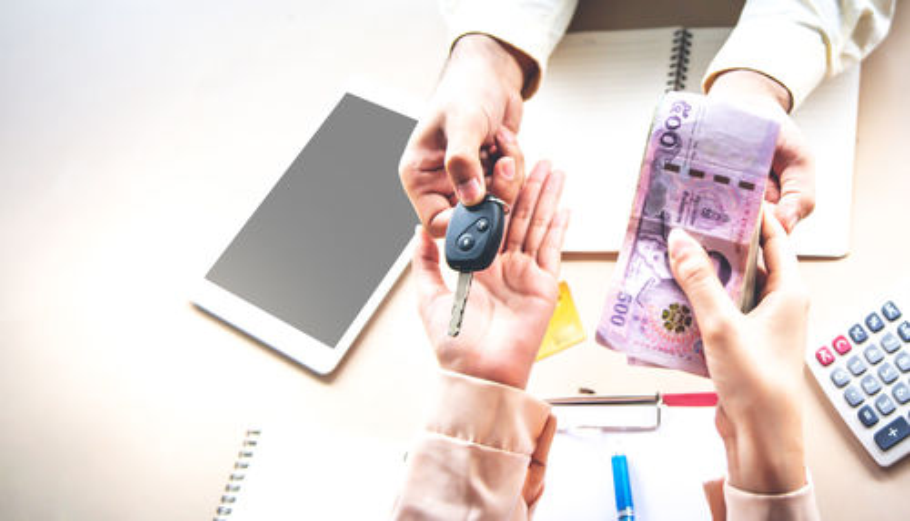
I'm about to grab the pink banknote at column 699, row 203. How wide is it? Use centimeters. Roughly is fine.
Maybe 7 cm.
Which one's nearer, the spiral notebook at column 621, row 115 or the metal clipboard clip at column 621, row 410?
Should be the metal clipboard clip.
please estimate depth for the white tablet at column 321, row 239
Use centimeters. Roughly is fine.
It's 57 cm away.
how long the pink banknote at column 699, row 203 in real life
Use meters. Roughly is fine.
I'd guess 0.15 m.
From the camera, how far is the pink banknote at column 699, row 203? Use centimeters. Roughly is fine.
46 cm or so.
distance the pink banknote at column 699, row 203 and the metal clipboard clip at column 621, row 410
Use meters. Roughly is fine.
~0.13 m
